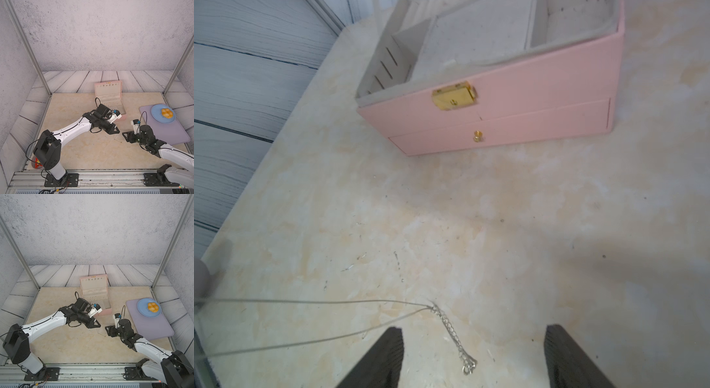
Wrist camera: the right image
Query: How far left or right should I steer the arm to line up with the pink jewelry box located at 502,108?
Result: It's 2.2 centimeters right.
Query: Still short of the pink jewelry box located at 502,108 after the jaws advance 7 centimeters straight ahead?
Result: Yes.
